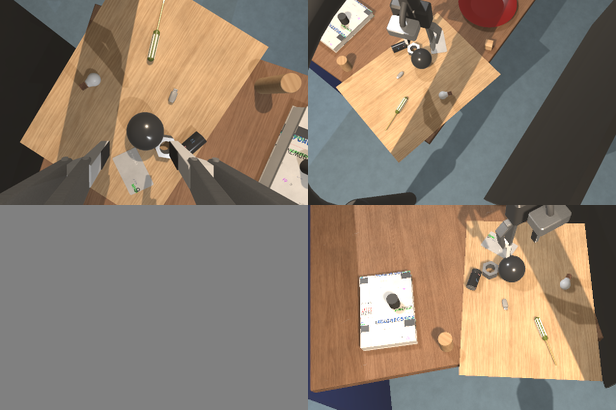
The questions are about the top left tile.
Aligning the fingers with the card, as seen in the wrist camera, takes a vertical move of 0.09 m down.
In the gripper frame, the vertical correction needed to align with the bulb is 0.09 m up.
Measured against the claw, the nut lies right.
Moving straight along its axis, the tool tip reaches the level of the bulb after 0.10 m.
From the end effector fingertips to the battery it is 0.15 m.
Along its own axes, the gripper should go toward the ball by 0.01 m to the right and 0.01 m up.
